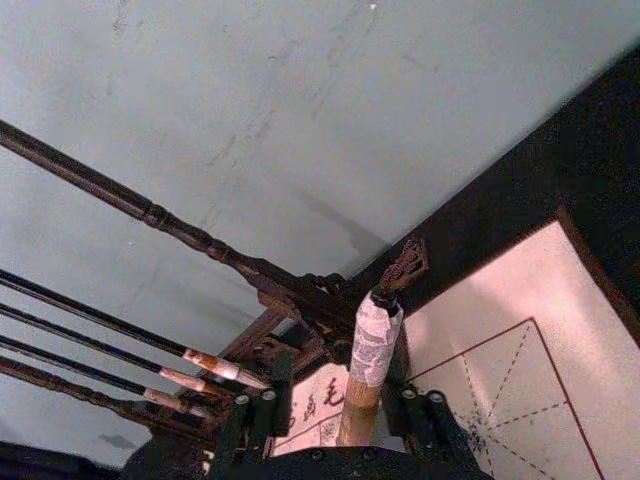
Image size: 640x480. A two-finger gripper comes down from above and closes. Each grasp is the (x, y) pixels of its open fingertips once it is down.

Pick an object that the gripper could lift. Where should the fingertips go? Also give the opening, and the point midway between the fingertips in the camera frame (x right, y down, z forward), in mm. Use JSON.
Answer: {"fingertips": [[378, 292], [427, 246]], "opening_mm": 63, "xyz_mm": [74, 27, 347]}

